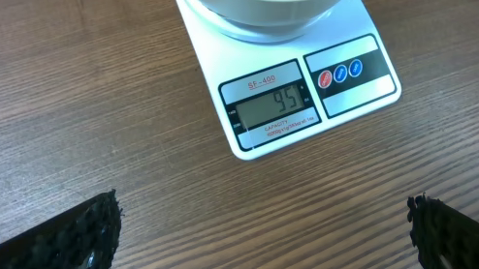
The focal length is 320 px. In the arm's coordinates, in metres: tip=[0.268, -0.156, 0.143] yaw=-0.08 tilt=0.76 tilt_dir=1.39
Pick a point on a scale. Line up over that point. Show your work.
Scale: at (225, 63)
Going straight down, the gripper lands at: (252, 204)
Gap right in the picture ≈ -0.024 m
Gap up in the picture ≈ 0.105 m
Picture right, in the arm's axes = (cos(yaw), sin(yaw)) = (cos(-0.08), sin(-0.08)) = (0.997, -0.080)
Picture up, in the arm's axes = (-sin(yaw), cos(yaw)) = (0.080, 0.997)
Move = gap right × picture right + gap up × picture up = -0.024 × (0.997, -0.080) + 0.105 × (0.080, 0.997) = (-0.016, 0.107) m
Goal = tip + move = (0.268, -0.156) + (-0.016, 0.107) = (0.252, -0.049) m
Distance to move = √((-0.016)² + 0.107²) = 0.108 m
Lined up before the move (within 0.02 m)? 0.108 ≥ 0.02, so no
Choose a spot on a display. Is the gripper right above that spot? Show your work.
Display: at (271, 105)
Going straight down, the gripper lands at: (252, 204)
Gap right in the picture ≈ 0.012 m
Gap up in the picture ≈ 0.074 m
Picture right, in the arm's axes = (cos(yaw), sin(yaw)) = (cos(-0.08), sin(-0.08)) = (0.997, -0.080)
Picture up, in the arm's axes = (-sin(yaw), cos(yaw)) = (0.080, 0.997)
Move = gap right × picture right + gap up × picture up = 0.012 × (0.997, -0.080) + 0.074 × (0.080, 0.997) = (0.018, 0.073) m
Goal = tip + move = (0.268, -0.156) + (0.018, 0.073) = (0.286, -0.083) m
Distance to move = √(0.018² + 0.073²) = 0.075 m
Lined up (within 0.02 m)? 0.075 ≥ 0.02, so no
